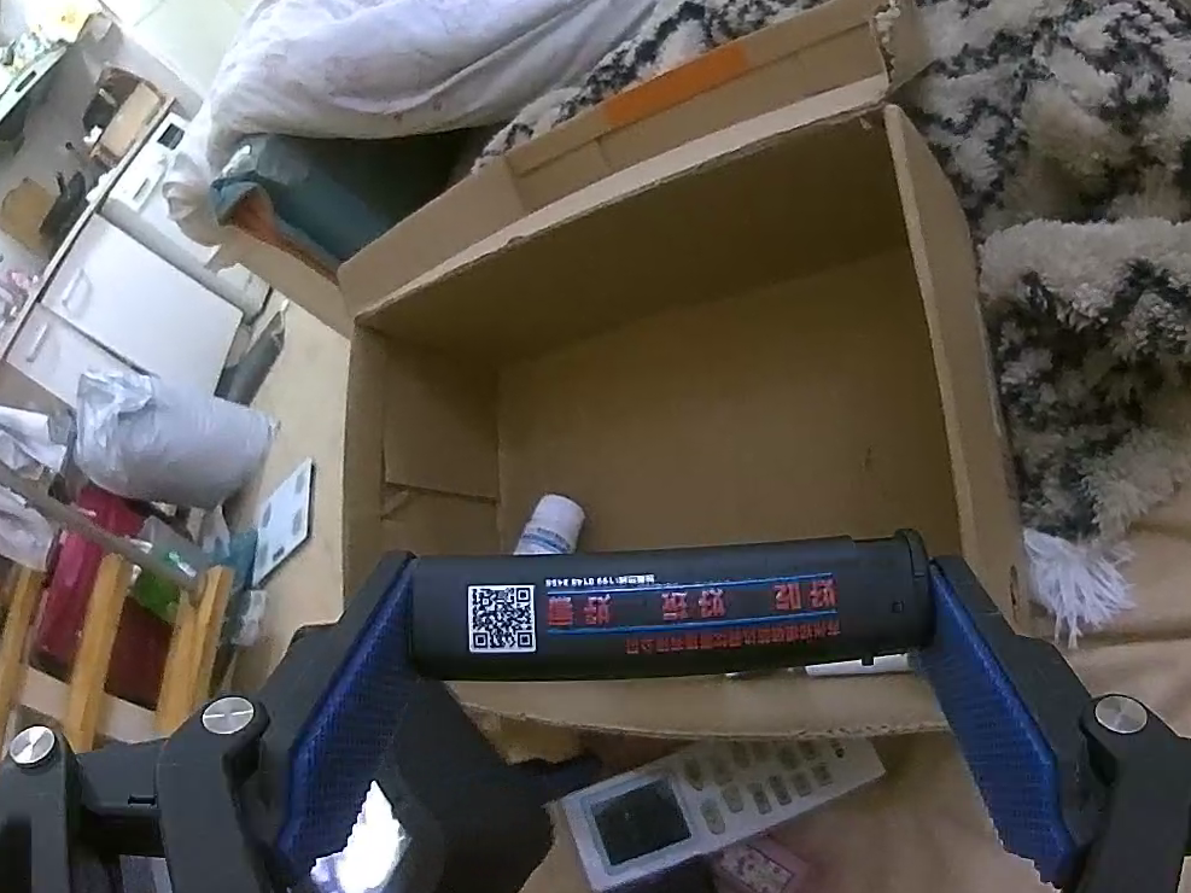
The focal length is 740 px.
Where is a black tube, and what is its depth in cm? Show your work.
Location: (670, 607)
Endpoints: (668, 551), (675, 678)
Apparent size = √((675 − 668)² + (678 − 551)²) = 127 px
Actual size ≈ 1.8 cm
Depth = focal length × actual size ÷ apparent size = 740 × 1.8 ÷ 127 = 10.5 cm
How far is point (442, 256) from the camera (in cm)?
42.9
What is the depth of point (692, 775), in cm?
25.7
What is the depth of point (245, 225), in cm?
60.5
